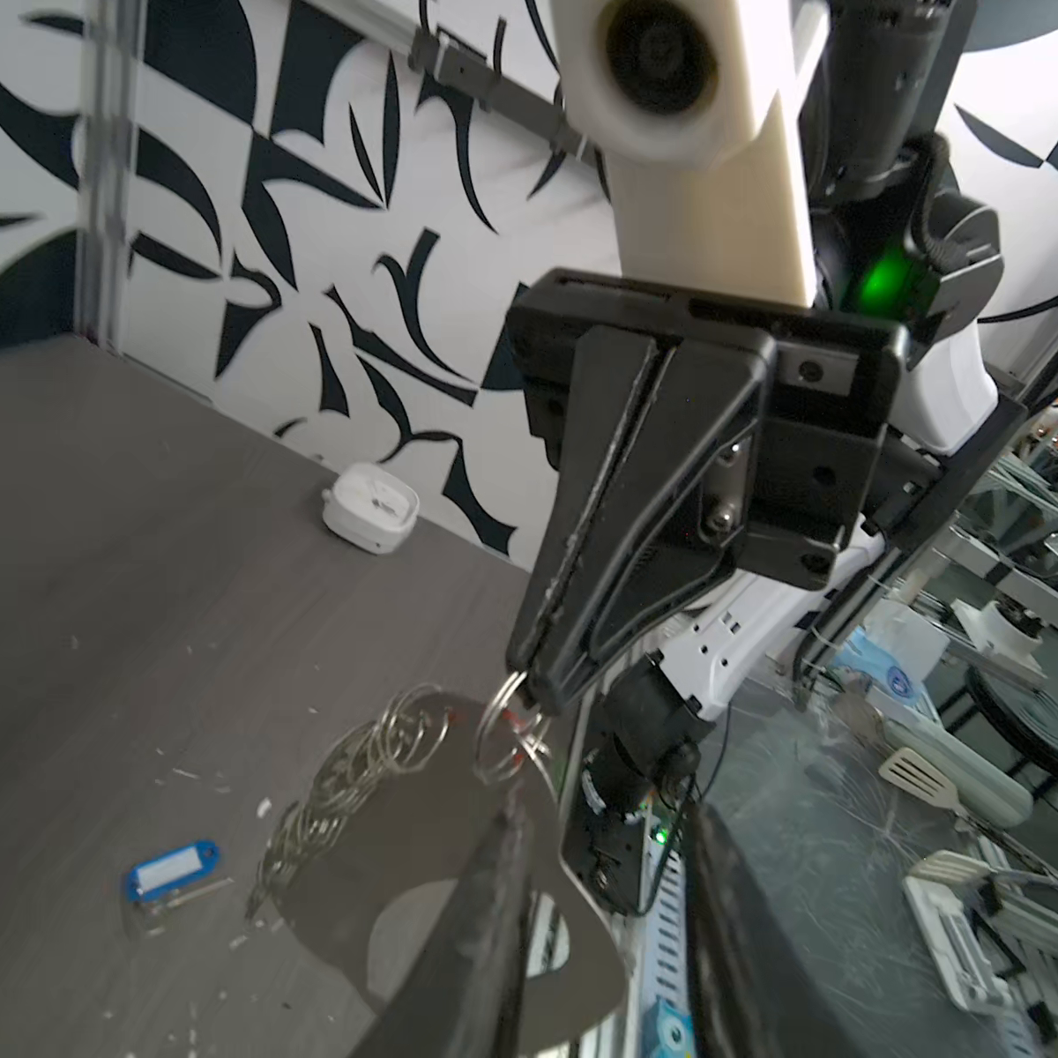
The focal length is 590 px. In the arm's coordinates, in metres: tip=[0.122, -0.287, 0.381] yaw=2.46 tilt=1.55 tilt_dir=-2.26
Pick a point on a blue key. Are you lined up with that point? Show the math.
Blue key: pixel (174, 870)
Going straight down, the gripper lands: below the image
Error right in the image ~ -0.132 m
Error up in the image ~ 0.168 m
Image right, in the arm's axes = (cos(yaw), sin(yaw)) = (cos(2.46), sin(2.46)) = (-0.777, 0.630)
Image up, in the arm's axes = (-sin(yaw), cos(yaw)) = (-0.630, -0.777)
Move = error right * image right + error up * image up = -0.132 * (-0.777, 0.630) + 0.168 * (-0.630, -0.777) = (-0.003, -0.214) m
New position = tip + move = (0.122, -0.287) + (-0.003, -0.214) = (0.119, -0.501) m
Length of the move = sqrt((-0.003)**2 + (-0.214)**2) = 0.214 m
Lined up (within 0.02 m)? 0.214 >= 0.02, so no
